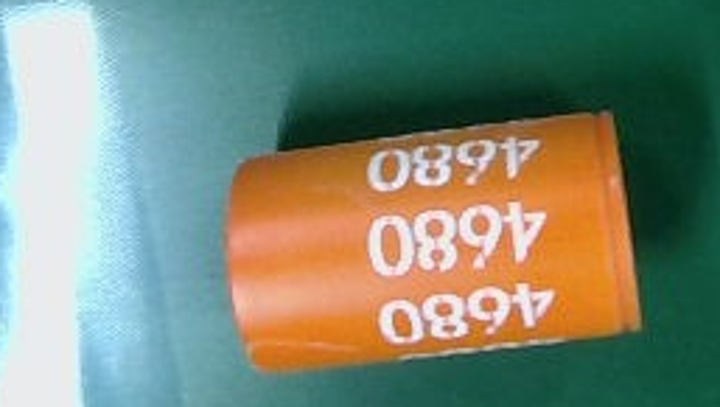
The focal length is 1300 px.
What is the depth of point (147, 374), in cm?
30.4
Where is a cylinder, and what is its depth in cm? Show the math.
Position in the image: (477, 237)
Opposite edges: (227, 268), (628, 220)
Span in the image = √((628 − 227)² + (268 − 220)²) = 404 px
Actual span ≈ 8.0 cm
Depth = focal length × actual span / span in the image = 1300 × 8.0 / 404 = 25.7 cm
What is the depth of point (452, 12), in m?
0.28
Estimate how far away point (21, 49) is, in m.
0.29
